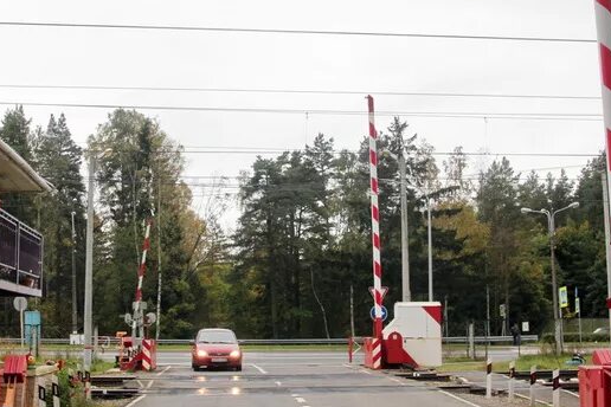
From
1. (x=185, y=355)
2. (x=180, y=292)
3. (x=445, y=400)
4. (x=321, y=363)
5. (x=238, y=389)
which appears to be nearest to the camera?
(x=445, y=400)

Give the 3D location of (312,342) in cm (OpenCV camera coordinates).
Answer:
(41, 921, 6734)

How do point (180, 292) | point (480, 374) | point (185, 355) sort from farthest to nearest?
point (180, 292) > point (185, 355) > point (480, 374)

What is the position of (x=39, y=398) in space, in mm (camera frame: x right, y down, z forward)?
(-4350, 3185, 16449)

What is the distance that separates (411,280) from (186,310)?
16.8 meters

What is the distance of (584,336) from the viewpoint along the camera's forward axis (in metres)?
66.6

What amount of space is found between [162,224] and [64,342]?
38.4ft

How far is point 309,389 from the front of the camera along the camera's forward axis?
26491mm

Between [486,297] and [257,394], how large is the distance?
52.7 m

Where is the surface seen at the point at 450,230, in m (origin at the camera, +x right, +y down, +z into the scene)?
(10.71, 1.95, 75.36)

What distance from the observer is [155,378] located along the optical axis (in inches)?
1237

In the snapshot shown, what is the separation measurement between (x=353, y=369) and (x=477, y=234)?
42.3 meters

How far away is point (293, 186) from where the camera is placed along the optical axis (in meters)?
78.9

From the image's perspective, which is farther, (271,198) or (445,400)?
(271,198)

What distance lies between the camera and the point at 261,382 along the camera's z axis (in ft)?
98.0

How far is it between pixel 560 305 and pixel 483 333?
37.0 metres

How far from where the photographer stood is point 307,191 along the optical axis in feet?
260

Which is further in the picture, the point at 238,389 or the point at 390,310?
the point at 390,310

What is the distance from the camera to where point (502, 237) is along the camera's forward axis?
74733 mm

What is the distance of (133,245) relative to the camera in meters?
72.6

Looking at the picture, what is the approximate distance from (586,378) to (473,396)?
12.0 meters

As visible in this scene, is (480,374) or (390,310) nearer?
(480,374)

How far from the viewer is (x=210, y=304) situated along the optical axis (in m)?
80.0
